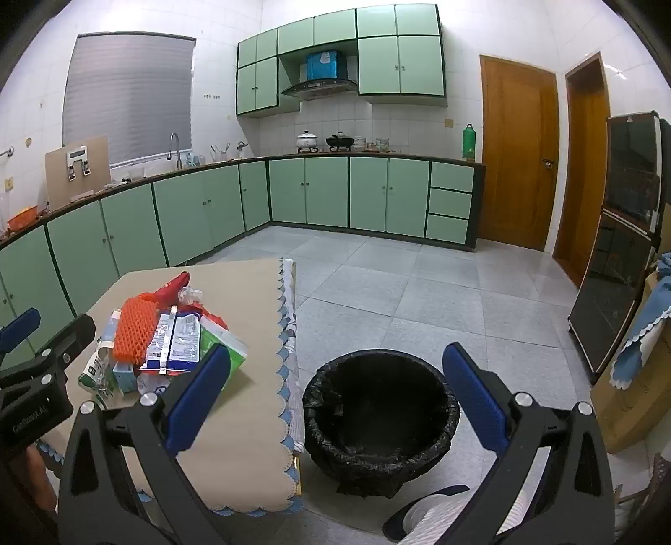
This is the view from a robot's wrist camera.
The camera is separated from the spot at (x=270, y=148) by 114.3 inches.
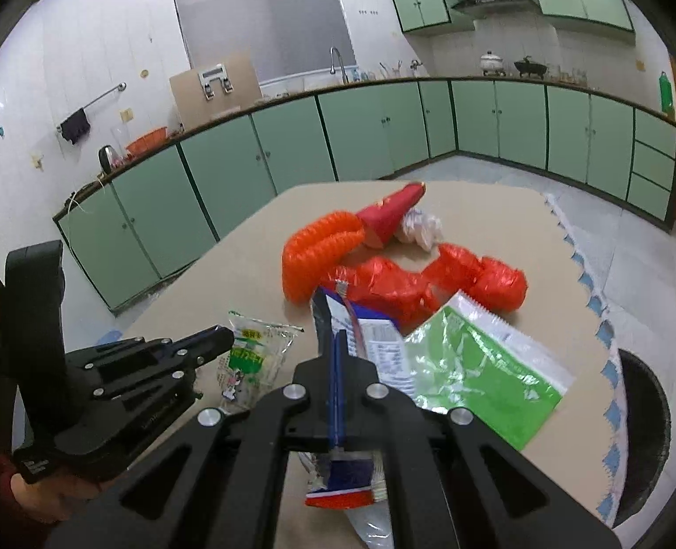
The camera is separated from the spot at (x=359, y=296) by 8.6 inches.
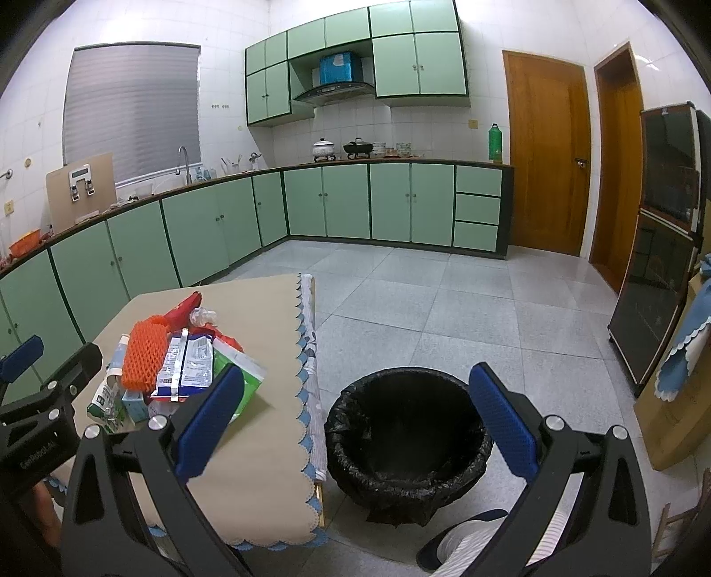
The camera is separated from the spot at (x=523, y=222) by 87.1 inches.
